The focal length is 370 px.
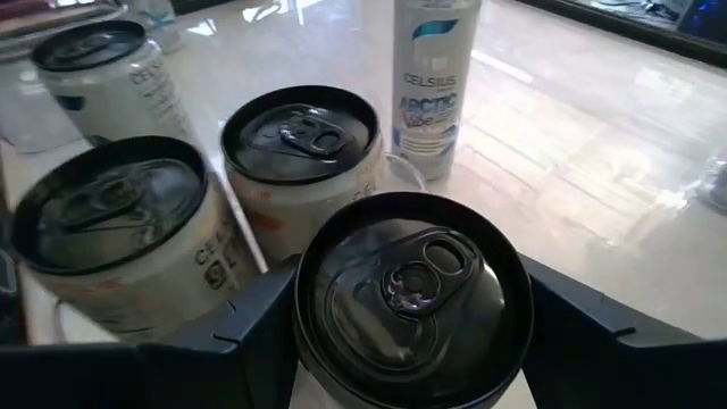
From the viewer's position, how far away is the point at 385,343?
0.076 m

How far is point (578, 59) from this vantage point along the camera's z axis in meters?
0.499

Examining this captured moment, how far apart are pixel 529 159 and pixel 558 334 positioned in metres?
0.321

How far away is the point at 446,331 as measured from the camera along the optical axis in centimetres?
7.8

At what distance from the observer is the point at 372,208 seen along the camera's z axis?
0.096 m

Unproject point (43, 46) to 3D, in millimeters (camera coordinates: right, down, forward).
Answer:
(-167, -81, 186)

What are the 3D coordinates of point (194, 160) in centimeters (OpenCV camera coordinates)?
(-6.0, -1.5, 12.4)

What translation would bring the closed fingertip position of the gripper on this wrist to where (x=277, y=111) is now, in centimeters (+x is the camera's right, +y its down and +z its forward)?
(-4.7, -5.5, 3.3)

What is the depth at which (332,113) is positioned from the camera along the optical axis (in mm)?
140

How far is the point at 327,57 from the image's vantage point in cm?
51.4

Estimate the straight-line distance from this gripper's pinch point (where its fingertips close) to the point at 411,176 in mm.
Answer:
225

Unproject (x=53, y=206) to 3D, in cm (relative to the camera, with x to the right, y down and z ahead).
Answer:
(-10.1, 0.0, 11.6)

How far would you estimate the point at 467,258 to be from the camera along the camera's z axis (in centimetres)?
8.7

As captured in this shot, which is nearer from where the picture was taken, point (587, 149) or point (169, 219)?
point (169, 219)

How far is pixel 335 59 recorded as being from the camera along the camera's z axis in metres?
0.510

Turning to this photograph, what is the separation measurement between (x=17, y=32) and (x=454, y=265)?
2.451 feet

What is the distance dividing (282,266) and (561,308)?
0.065m

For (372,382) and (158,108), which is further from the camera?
(158,108)

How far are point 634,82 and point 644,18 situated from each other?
0.585ft

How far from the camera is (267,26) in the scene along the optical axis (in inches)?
23.29

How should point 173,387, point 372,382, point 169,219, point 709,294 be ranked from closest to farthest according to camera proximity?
point 173,387 < point 372,382 < point 169,219 < point 709,294

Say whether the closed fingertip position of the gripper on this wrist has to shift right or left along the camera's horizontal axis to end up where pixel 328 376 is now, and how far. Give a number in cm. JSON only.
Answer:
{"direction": "left", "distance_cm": 1.9}

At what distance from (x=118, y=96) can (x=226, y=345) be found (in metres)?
0.181

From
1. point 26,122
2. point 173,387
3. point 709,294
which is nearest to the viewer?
point 173,387

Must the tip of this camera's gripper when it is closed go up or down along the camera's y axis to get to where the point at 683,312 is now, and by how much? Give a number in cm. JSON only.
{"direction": "down", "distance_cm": 5.6}

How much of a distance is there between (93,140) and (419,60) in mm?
200

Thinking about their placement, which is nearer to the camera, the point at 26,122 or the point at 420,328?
the point at 420,328
